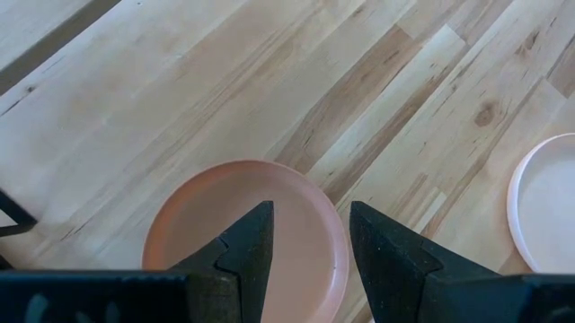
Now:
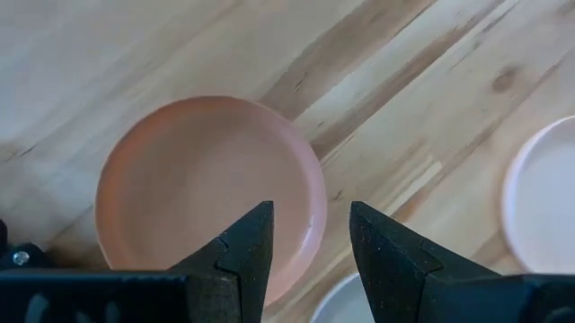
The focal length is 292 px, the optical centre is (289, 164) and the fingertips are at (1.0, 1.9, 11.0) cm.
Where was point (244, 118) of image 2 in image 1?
[262, 176]
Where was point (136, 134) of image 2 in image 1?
[175, 200]
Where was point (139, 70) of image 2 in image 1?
[171, 148]
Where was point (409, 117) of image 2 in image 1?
[408, 157]
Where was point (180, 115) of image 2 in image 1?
[208, 181]
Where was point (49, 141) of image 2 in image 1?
[98, 217]
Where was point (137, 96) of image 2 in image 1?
[170, 170]
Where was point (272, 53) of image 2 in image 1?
[280, 119]
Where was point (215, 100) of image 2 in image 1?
[236, 164]
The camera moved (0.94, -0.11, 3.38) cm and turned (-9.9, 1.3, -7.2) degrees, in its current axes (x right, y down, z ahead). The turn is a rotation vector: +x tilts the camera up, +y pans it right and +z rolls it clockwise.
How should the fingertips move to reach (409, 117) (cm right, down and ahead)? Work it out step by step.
Same point in image 1: (408, 157)
Lens distortion: small
Without the rotation = (408, 157) rotated by (9.9, -1.3, 7.2) degrees = (405, 121)
Shift in x = 405 - 409 = -4 px, too small to triangulate
Depth by eye ~ 28.6 cm
Right of the camera = (x - centre x) * depth / focal length = (409 - 289) * 28.6 / 292 = 11.8 cm
Down from the camera = (y - centre y) * depth / focal length = (117 - 164) * 28.6 / 292 = -4.6 cm
Offset = (right, down, depth) - fingertips = (11.8, -4.6, 28.6) - (1.0, 1.9, 11.0) = (10.8, -6.5, 17.6) cm
Would the fingertips close on that exact spot? no
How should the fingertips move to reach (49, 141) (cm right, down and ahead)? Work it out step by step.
Same point in image 1: (98, 217)
Lens distortion: small
Without the rotation = (98, 217) rotated by (9.9, -1.3, 7.2) degrees = (88, 142)
Shift in x = 88 - 49 = 39 px
Pixels from centre = 88 - 289 = -201 px
Depth = (focal length * move right - pixels from centre * move ahead) / shift = (292 * 0.94 - (-201) * 3.38) / 39 = (274.48 - (-679.38)) / 39 = 953.86 / 39 = 24.5 cm
Right of the camera ~ -20.4 cm
Down from the camera ~ -2.0 cm
Offset = (right, down, depth) - fingertips = (-20.4, -2.0, 24.5) - (1.0, 1.9, 11.0) = (-21.4, -3.9, 13.5) cm
Would the fingertips close on that exact spot? no
